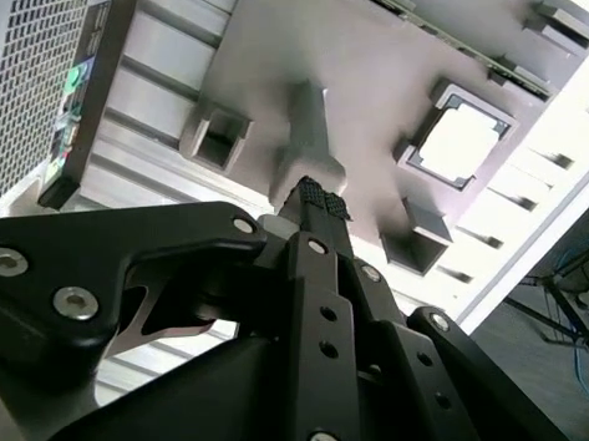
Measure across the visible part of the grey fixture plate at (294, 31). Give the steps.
Actual size ≈ 21.5 cm
Edge pixels: (236, 9), (523, 136)
Size in pixels = √((523 − 236)² + (136 − 9)²) = 314 px
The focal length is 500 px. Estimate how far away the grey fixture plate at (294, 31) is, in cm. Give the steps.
Depth = focal length × actual size ÷ size in pixels = 500 × 21.5 ÷ 314 = 34.2 cm
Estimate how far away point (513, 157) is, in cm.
36.2
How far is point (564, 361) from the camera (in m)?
1.55
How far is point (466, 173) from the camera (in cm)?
34.8
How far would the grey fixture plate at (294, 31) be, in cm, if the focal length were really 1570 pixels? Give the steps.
Depth = focal length × actual size ÷ size in pixels = 1570 × 21.5 ÷ 314 = 107.5 cm
